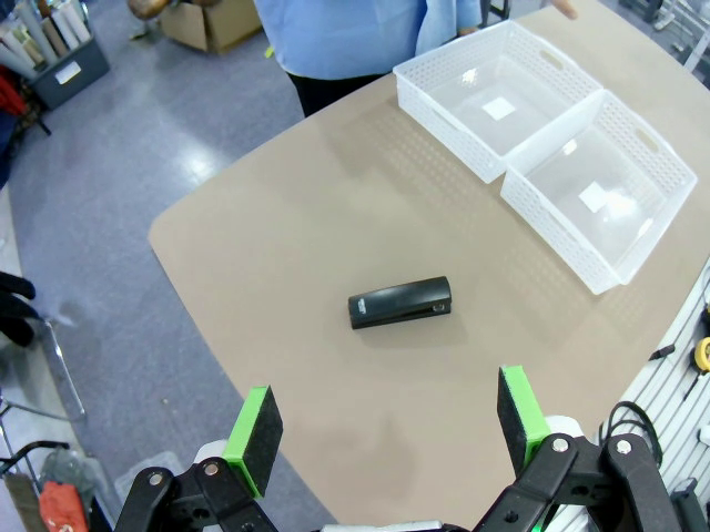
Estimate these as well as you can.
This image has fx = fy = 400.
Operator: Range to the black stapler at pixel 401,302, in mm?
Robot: 434mm.
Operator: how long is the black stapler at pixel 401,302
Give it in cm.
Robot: 11.4cm.
